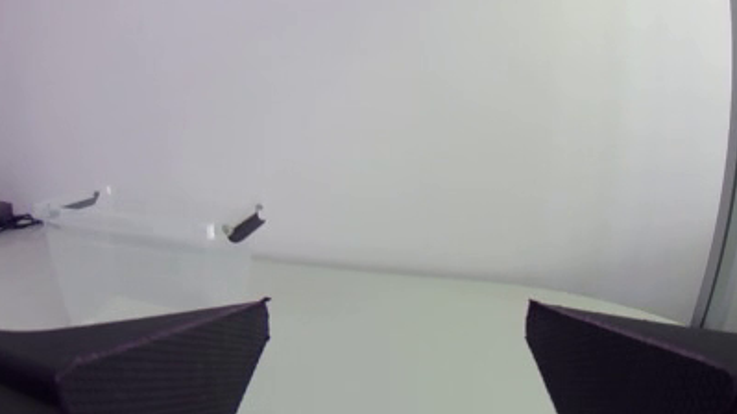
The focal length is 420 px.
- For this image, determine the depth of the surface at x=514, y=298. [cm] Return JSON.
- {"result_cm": 70.4}
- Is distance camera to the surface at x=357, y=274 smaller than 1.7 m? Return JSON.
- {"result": true}
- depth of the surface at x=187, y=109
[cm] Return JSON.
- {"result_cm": 81.7}
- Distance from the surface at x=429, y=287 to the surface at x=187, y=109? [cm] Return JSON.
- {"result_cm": 60.9}
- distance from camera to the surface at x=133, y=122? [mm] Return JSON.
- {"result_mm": 836}
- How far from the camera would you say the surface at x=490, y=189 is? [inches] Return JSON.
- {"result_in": 30.8}
